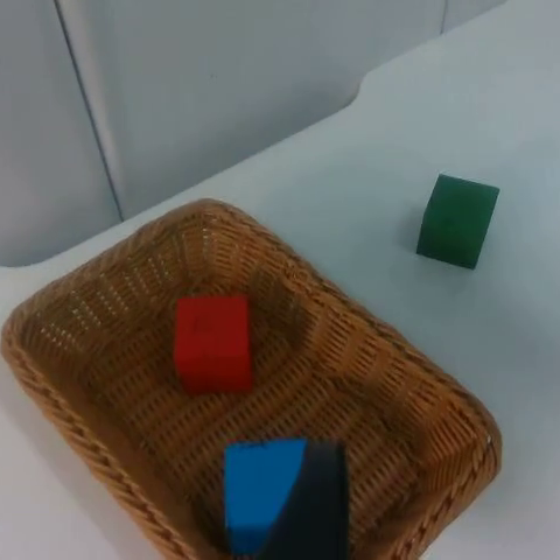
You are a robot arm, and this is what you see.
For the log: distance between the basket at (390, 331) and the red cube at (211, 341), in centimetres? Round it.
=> 12 centimetres
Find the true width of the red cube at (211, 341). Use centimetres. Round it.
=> 5 centimetres
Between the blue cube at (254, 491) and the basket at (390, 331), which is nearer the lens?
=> the blue cube
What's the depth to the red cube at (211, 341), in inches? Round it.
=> 18 inches
